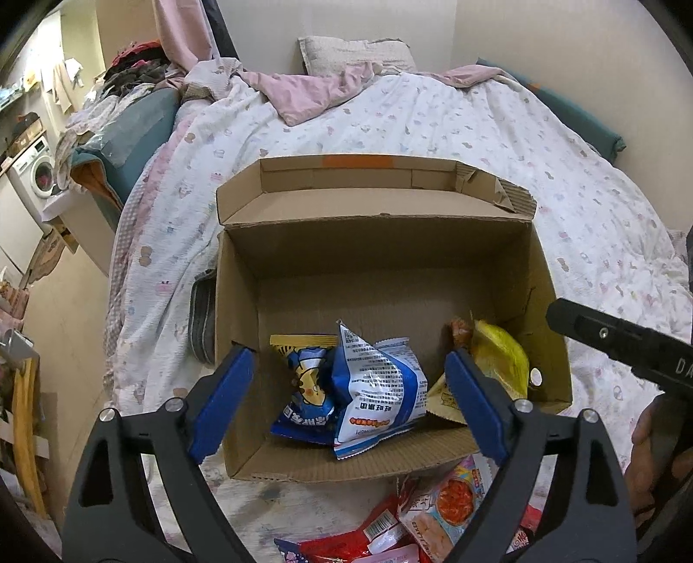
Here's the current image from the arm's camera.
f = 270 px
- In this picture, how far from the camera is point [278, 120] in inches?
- 23.7 inches
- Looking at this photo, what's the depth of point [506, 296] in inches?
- 10.3 inches
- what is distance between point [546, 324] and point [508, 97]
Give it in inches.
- 39.6 inches
